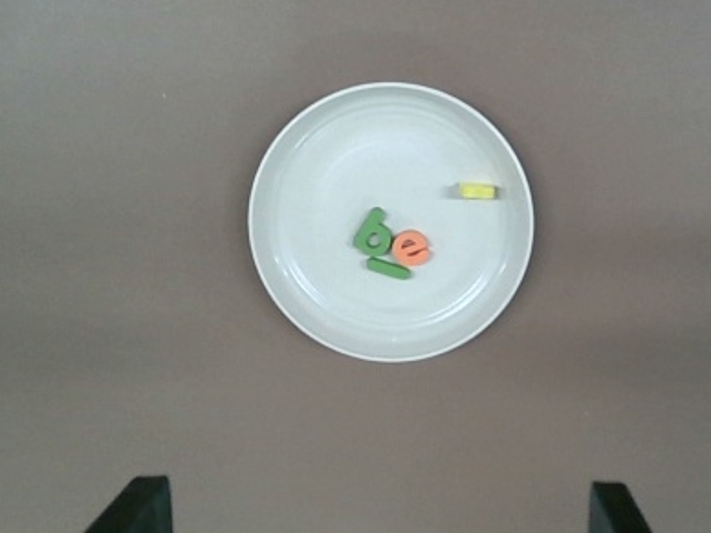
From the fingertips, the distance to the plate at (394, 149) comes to 35.7 centimeters.
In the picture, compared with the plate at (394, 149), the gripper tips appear lower.
